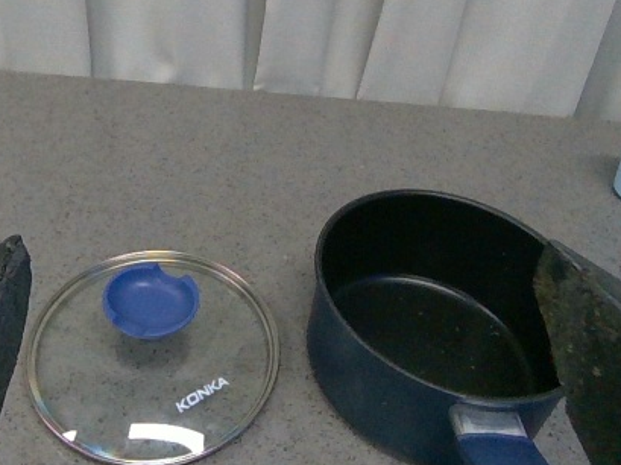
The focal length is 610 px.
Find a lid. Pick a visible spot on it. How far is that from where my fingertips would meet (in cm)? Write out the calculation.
Where the fingertips would meet: pixel (283, 258), depth ≈ 10.2 cm
Lid: pixel (134, 385), depth ≈ 38.7 cm
Ahead = object depth − fingertip depth = 38.7 − 10.2 = 28.5 cm
Right of the fingertips ≈ -6.7 cm
Down from the fingertips ≈ 13.3 cm
Straight-line distance = √(ahead² + right² + down²) = √(28.5² + (-6.7)² + 13.3²) = 32.2 cm
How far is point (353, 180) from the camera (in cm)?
59.4
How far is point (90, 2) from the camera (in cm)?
69.2
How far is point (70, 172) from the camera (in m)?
0.574
